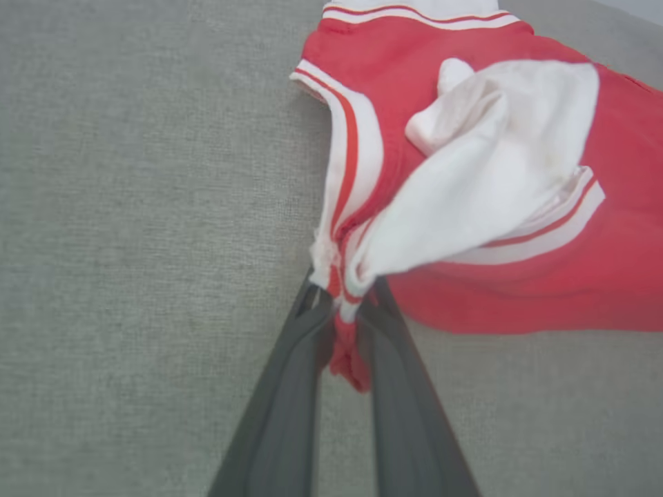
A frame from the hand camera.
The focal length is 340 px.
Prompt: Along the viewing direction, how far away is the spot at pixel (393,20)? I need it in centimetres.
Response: 21.4

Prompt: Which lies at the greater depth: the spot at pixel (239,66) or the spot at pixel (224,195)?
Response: spot at pixel (239,66)

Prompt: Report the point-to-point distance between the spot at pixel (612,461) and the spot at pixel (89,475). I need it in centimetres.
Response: 27.2

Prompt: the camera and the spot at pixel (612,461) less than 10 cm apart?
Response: no

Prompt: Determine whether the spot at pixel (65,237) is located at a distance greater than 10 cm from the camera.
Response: yes

